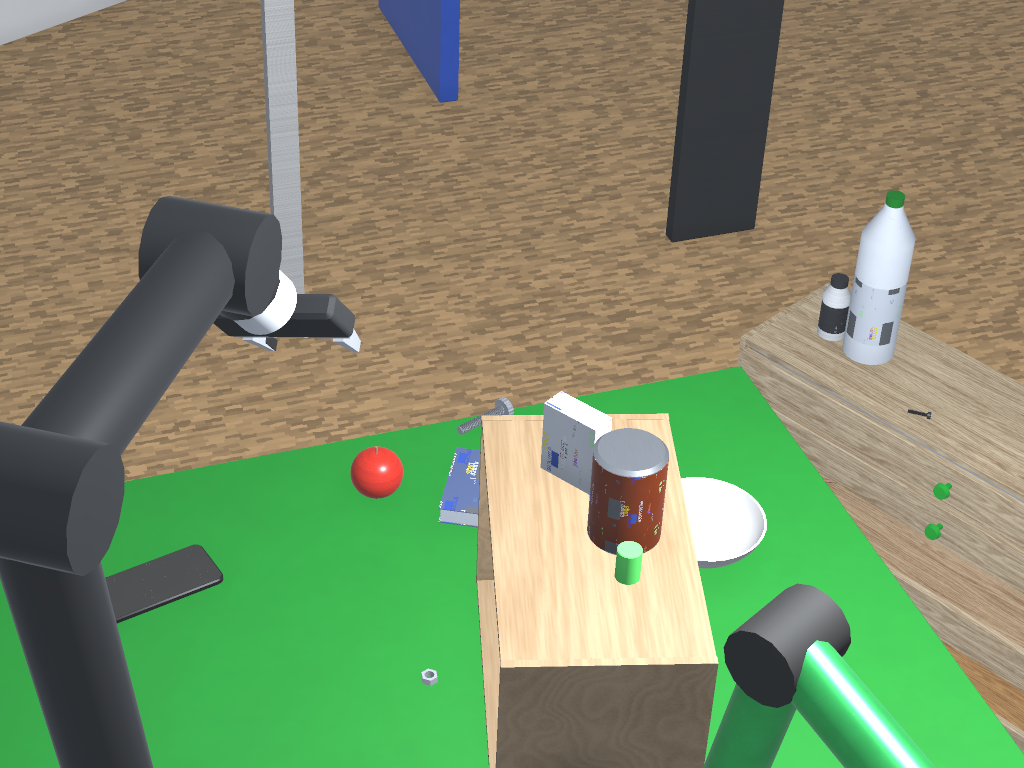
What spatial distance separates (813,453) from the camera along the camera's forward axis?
3.320 m

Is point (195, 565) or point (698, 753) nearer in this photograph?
point (698, 753)

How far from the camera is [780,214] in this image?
4.506 meters

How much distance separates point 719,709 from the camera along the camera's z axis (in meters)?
2.089

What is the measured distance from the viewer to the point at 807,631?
152.2cm

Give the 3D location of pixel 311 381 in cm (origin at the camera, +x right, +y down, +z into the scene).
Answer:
(-40.7, -0.5, 393.3)

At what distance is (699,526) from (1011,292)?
2181 mm

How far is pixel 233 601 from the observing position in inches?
86.43

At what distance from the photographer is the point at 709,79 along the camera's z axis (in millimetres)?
4156

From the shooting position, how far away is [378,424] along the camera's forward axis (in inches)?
150.75

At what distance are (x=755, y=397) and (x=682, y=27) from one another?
2894 mm

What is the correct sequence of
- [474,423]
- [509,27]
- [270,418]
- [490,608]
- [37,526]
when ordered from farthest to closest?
[509,27] > [270,418] > [474,423] > [490,608] > [37,526]

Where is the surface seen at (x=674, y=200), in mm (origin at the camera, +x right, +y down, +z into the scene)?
(363, -410, 4327)

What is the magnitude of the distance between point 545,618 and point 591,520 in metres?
0.123

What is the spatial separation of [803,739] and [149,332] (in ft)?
2.928

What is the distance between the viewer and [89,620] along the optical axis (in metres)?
1.437

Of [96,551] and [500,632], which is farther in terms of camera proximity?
[500,632]
